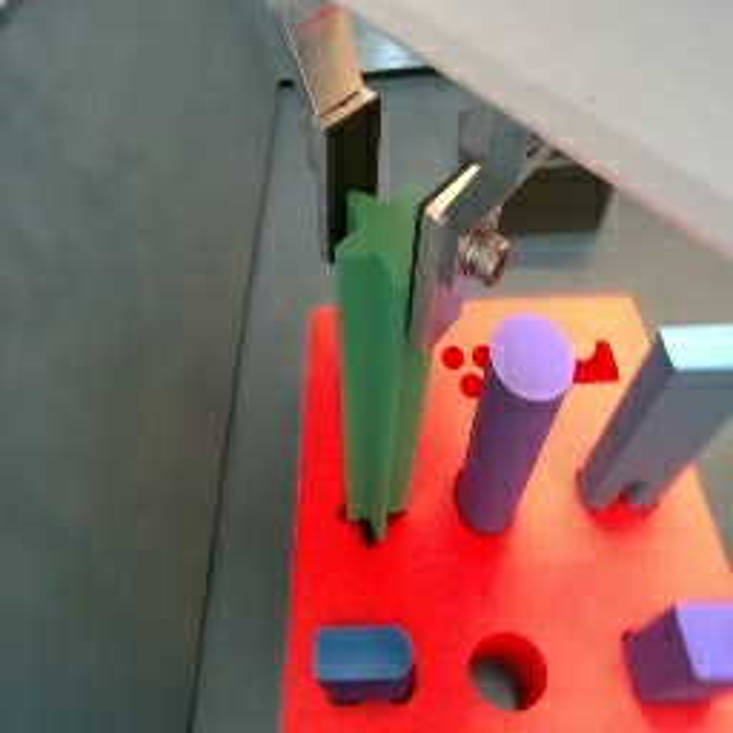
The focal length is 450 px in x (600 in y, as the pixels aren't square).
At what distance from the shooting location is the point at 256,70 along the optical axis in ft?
1.72

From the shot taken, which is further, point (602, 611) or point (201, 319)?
point (201, 319)

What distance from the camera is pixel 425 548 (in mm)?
246

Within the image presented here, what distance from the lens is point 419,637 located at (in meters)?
0.23

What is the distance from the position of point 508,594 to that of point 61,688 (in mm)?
225

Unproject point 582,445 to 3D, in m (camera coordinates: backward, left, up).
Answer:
(-0.268, -0.135, -0.034)

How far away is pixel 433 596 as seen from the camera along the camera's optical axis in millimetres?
234

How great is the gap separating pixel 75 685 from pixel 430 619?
17.9 cm

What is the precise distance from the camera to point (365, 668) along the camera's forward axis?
175mm

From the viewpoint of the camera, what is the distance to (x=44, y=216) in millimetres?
284

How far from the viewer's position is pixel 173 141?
0.39 metres

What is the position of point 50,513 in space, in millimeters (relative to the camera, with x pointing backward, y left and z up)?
(-235, 163, -57)

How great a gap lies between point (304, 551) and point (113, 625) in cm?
10.7

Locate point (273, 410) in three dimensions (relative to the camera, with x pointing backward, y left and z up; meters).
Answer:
(-0.350, 0.066, -0.024)

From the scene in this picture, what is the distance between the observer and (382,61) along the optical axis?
547mm

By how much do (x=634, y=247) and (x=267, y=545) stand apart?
1.224ft

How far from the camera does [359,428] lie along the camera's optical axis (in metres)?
0.19

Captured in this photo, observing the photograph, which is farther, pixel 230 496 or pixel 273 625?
pixel 230 496

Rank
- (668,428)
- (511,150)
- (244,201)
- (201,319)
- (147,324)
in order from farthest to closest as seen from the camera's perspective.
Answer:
1. (244,201)
2. (201,319)
3. (147,324)
4. (668,428)
5. (511,150)

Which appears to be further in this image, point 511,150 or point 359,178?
point 359,178

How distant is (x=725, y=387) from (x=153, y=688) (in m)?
0.30

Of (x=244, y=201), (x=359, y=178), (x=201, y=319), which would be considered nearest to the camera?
(x=359, y=178)

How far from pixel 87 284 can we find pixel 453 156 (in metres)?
0.36
